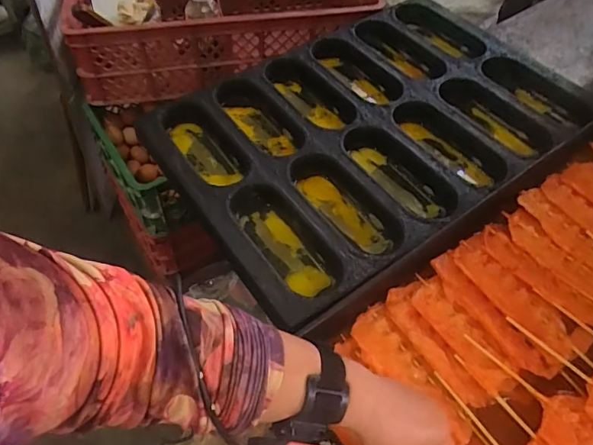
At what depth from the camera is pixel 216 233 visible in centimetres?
58.4

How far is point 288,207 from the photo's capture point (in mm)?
608

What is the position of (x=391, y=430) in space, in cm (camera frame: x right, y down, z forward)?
(7.5, 16.5, 38.5)

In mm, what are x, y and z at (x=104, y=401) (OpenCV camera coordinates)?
(-117, 109, 278)

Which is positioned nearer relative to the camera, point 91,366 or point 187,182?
point 91,366

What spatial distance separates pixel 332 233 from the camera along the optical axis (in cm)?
58.2

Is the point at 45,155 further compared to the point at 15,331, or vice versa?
the point at 45,155

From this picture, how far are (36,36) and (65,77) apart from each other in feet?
2.76

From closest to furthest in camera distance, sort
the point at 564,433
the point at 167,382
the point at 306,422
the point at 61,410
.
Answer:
the point at 61,410
the point at 167,382
the point at 306,422
the point at 564,433

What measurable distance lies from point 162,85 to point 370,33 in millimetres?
440

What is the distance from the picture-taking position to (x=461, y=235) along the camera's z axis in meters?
0.61

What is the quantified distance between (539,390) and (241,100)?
562mm

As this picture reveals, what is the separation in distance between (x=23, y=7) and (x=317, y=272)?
1.70 metres

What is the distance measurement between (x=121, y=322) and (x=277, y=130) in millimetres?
489

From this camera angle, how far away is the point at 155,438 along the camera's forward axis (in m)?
1.15

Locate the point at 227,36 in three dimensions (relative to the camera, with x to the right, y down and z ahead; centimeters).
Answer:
(-14.0, -37.4, 93.0)

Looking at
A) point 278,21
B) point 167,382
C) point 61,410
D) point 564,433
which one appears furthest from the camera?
point 278,21

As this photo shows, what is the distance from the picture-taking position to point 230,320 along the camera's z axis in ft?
1.12

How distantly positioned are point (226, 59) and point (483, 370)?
77.7cm

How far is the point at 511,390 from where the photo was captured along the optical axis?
51.8 centimetres

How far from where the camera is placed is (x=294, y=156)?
0.67 metres

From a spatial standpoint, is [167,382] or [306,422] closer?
[167,382]

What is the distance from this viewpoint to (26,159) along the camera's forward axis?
151.5cm
